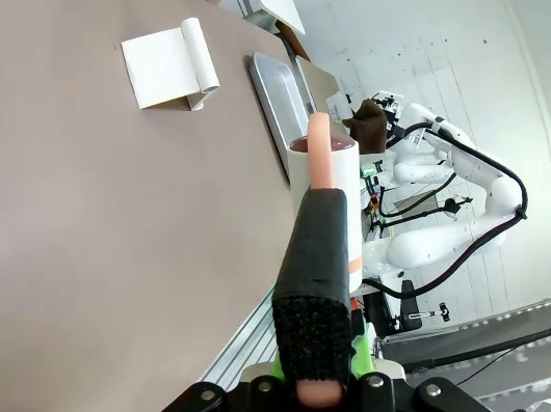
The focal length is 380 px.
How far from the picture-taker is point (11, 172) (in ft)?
0.903

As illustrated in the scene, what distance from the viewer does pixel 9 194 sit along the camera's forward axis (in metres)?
0.270

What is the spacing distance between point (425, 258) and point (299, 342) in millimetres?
968

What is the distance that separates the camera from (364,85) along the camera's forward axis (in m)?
3.765

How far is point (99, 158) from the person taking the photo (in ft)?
1.249

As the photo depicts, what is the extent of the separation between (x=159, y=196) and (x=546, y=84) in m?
3.738

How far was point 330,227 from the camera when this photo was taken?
4.79 inches

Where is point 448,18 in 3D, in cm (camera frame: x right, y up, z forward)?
(173.6, 193.9, 324.5)

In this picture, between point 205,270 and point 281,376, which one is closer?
point 281,376

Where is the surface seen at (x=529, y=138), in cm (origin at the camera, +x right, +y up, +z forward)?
(256.1, 71.0, 318.6)

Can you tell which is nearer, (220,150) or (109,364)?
(109,364)

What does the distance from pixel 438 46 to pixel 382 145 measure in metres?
3.130

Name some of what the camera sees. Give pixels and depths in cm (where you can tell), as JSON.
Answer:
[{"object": "white bottle", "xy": [353, 227]}, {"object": "table", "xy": [85, 202], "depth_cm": 34.9}]

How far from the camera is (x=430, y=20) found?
3.324m

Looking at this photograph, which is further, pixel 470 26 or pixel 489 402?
pixel 470 26

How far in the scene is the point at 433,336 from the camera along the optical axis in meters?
4.030

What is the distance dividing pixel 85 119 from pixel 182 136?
183 millimetres

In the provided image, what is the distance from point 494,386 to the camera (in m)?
2.718
